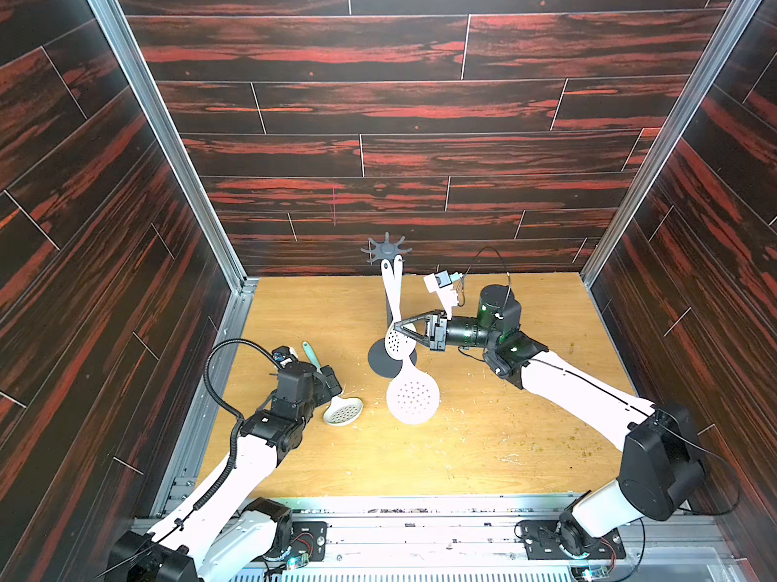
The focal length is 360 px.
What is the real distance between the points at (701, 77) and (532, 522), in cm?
100.2
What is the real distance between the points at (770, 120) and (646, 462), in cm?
67.4
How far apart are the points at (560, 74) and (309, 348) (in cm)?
89.6
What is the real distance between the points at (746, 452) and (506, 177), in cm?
77.6
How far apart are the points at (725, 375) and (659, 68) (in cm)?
65.4
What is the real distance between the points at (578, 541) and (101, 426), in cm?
90.7
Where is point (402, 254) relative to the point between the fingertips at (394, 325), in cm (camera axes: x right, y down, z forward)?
1.6, -13.8, 0.7
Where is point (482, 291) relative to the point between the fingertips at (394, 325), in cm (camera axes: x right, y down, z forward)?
15.1, -5.9, -8.8
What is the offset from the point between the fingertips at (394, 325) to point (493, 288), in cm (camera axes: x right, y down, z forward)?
17.2, -6.5, -8.4
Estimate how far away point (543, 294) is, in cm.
120.0
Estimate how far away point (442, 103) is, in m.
0.806
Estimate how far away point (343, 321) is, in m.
1.127
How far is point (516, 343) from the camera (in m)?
0.635
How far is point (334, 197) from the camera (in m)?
1.003
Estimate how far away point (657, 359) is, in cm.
93.1
